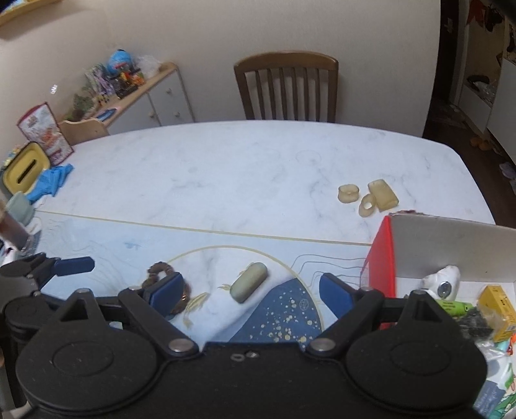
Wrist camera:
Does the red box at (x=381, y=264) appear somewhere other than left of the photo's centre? yes
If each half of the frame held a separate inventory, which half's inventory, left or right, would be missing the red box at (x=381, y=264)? left
